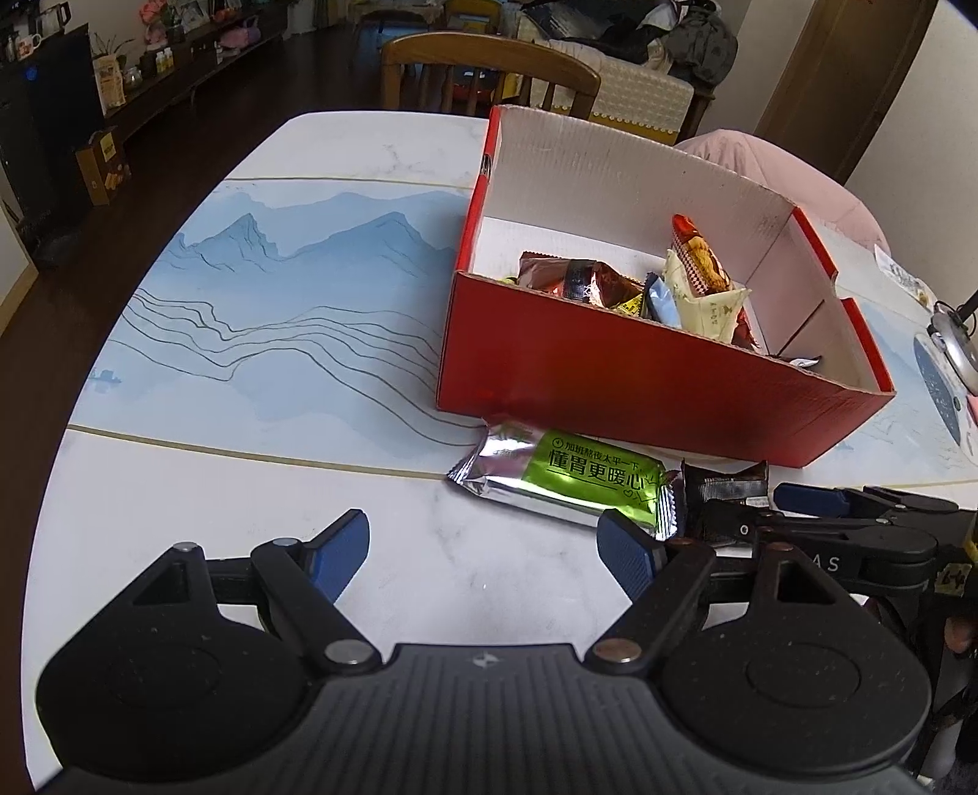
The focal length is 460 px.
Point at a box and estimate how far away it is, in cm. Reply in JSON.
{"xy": [562, 186], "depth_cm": 34.4}
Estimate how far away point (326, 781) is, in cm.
3.5
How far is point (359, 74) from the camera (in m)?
2.343
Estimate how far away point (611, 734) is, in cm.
4.3
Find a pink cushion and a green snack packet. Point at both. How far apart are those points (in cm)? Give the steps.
Pink cushion: at (755, 158), depth ≈ 65.3 cm
Green snack packet: at (565, 476), depth ≈ 23.6 cm
Difference across the image ≈ 68.7 cm
Depth difference = 65.3 − 23.6 = 41.7 cm
Total distance = √(difference across the image² + depth difference²) = √(68.7² + 41.7²) = 80.4 cm
